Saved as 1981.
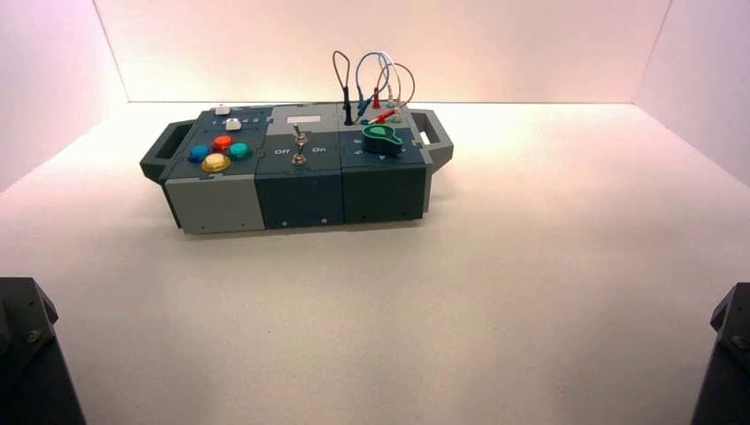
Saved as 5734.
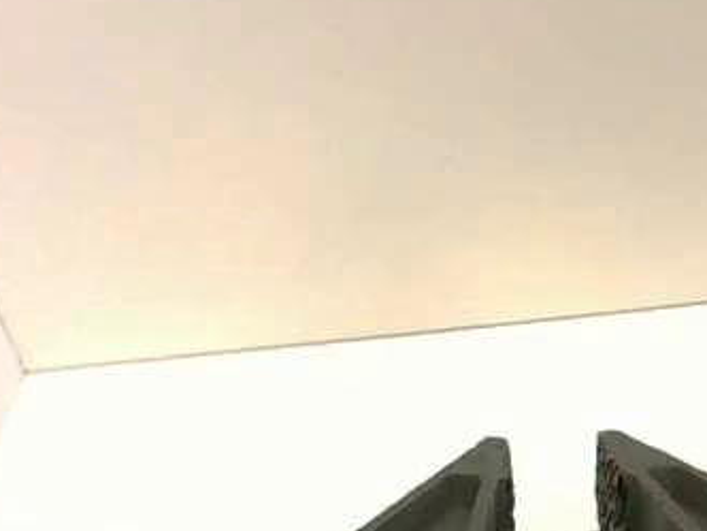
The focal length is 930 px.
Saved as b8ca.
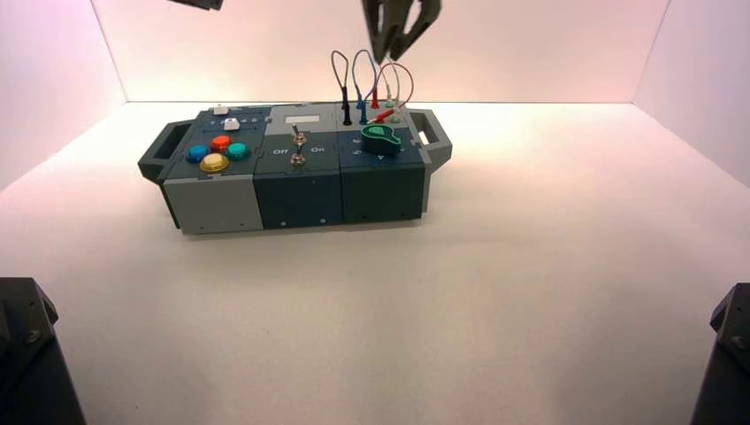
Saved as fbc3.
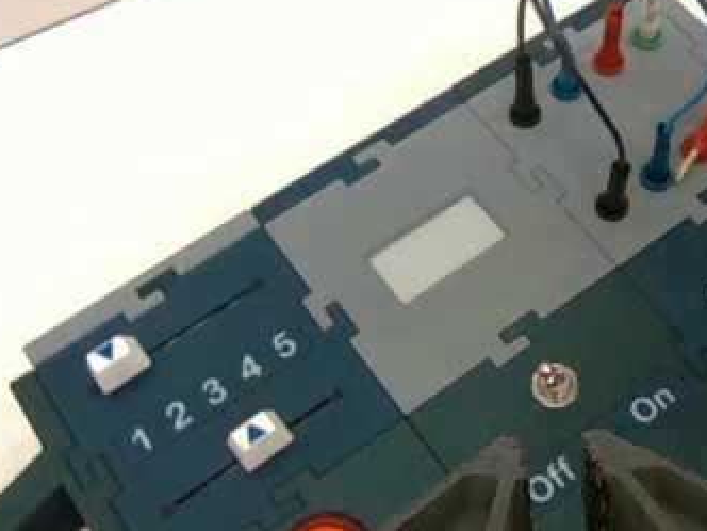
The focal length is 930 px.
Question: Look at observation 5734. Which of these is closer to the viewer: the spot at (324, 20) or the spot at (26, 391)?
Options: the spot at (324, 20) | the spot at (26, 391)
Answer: the spot at (324, 20)

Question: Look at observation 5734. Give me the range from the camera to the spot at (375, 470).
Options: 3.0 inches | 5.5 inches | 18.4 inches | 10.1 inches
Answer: 18.4 inches

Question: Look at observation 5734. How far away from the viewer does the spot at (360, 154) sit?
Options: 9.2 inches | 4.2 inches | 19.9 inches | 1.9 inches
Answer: 19.9 inches

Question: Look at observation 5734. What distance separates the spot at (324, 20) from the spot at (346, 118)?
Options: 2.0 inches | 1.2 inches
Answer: 2.0 inches

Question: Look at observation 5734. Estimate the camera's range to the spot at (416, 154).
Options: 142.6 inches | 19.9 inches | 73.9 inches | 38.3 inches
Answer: 19.9 inches

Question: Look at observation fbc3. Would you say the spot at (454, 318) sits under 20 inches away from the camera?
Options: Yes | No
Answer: Yes

